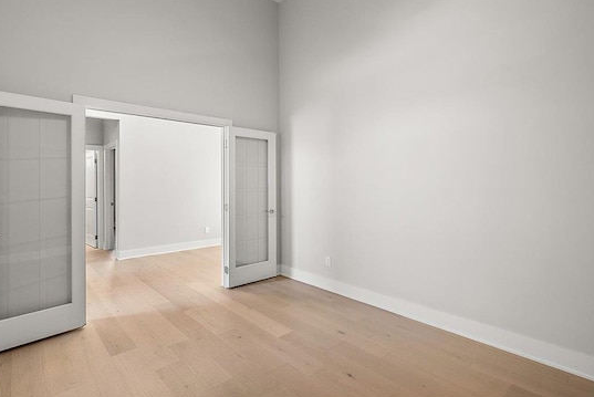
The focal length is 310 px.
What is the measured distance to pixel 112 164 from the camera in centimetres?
635

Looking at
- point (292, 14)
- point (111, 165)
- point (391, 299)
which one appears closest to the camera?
point (391, 299)

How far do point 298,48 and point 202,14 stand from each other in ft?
4.44

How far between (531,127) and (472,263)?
4.08ft

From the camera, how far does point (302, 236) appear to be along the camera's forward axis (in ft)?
14.6

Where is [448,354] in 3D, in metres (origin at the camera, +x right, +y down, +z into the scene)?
(1.23, 1.26, 2.63)

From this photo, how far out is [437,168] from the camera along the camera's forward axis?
120 inches

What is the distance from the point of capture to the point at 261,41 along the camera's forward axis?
447 centimetres

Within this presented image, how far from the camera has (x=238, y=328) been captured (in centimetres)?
300

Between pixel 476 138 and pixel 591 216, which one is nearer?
pixel 591 216

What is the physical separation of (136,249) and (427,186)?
5.27m

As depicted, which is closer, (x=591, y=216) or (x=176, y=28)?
(x=591, y=216)

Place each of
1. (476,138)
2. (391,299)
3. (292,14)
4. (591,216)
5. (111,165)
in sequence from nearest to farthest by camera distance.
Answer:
(591,216), (476,138), (391,299), (292,14), (111,165)

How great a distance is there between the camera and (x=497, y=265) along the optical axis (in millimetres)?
2752

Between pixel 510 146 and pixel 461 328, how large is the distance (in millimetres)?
1681

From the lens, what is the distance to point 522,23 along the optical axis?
251cm

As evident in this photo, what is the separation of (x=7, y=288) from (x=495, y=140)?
171 inches

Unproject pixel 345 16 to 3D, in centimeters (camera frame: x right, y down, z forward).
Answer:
(60, -228, 378)

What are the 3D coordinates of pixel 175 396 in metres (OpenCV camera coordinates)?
(-0.79, 1.28, 2.04)

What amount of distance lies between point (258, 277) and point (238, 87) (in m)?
2.68

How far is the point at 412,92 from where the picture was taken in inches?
126

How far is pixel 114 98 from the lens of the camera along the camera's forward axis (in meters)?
3.11
